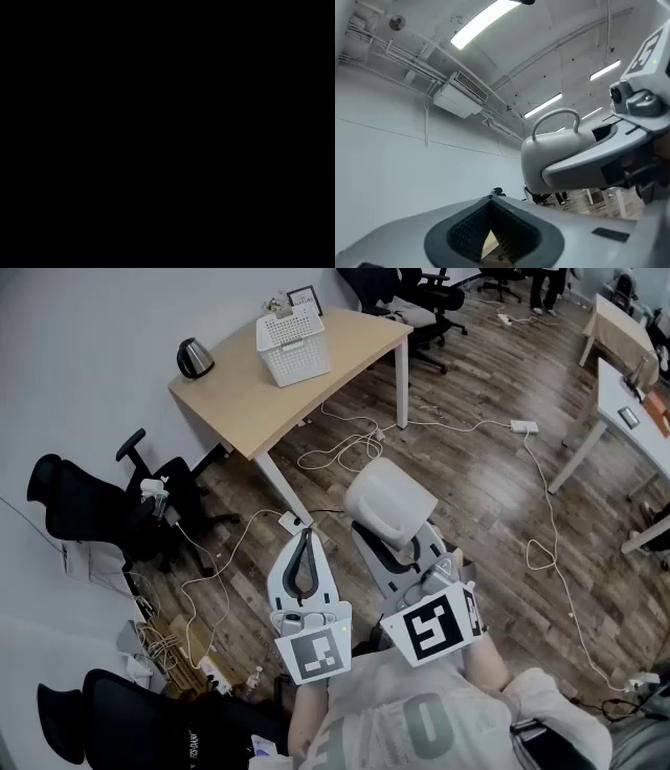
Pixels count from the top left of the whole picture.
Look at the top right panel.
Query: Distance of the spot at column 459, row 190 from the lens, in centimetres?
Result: Maybe 179.5 centimetres.
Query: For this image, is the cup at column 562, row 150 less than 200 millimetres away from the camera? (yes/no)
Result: Yes
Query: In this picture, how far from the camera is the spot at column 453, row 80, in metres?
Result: Roughly 1.816 metres.
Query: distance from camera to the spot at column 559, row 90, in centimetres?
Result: The spot at column 559, row 90 sits about 414.4 centimetres away.
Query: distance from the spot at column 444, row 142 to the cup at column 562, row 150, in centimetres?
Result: Around 222.0 centimetres, point to point.
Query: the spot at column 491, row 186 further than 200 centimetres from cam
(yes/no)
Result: Yes
